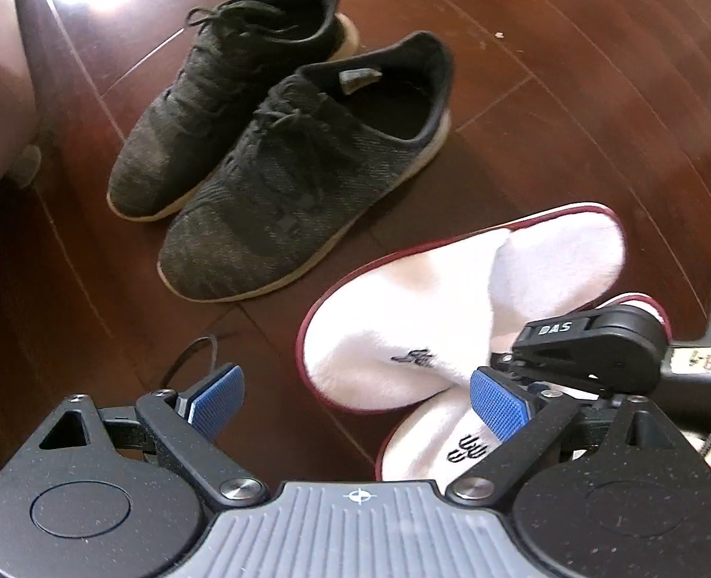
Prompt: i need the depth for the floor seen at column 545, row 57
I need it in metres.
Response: 0.329 m

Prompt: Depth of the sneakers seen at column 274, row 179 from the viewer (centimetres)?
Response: 25.0 cm

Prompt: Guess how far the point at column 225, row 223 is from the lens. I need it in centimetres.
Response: 26.5 cm

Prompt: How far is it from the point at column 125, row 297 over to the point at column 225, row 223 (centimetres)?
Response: 13.6 cm

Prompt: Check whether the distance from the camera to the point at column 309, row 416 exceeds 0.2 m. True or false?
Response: true

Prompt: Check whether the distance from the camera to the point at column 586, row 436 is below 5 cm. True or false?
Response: false

